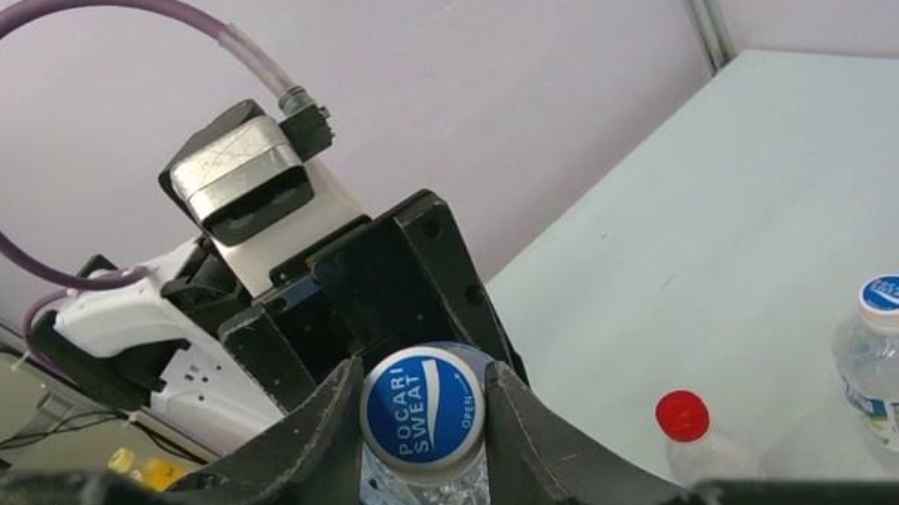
1. To centre the small bottle at (702,453) in the photo, should the small bottle at (702,453) be slid right or left, as seen from the camera?
left
2. Which way does the large bottle at (415,434) slide in the picture if it's pulled away from the red cap at (682,416), left or right?
left
3. Suppose someone pokes the small bottle at (702,453) so it slides right in the picture; does it go away from the centre or toward the centre of the frame?
away from the centre
4. Suppose the frame were flipped horizontally; would the red cap at (682,416) then be rightward of the large bottle at (415,434)?
no
5. Dragging both straight at the camera, does the small bottle at (702,453) reach it after the large bottle at (415,434)?
yes
6. Suppose one were moved onto the camera's line of sight to the other, both keeping their distances. Which of the small bottle at (702,453) or the large bottle at (415,434) would do the blocking?
the large bottle
